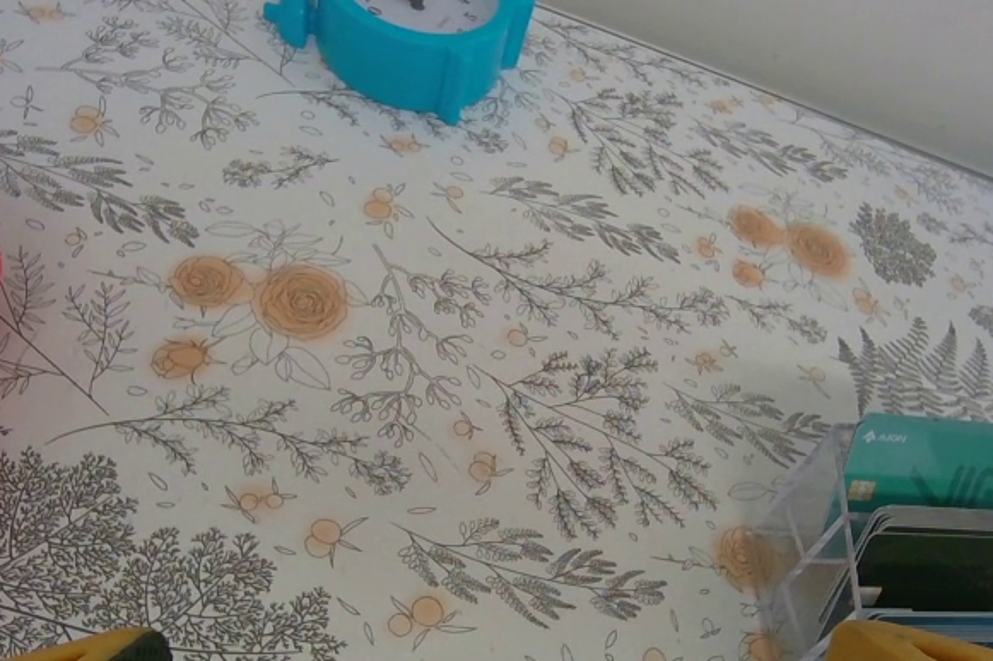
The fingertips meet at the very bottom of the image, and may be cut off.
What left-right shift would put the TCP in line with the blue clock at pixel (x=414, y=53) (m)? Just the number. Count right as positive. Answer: -0.04
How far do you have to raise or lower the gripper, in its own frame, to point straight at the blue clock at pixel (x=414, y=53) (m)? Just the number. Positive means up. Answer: 0.09
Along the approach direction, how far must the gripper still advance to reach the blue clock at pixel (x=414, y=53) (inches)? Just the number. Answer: 12
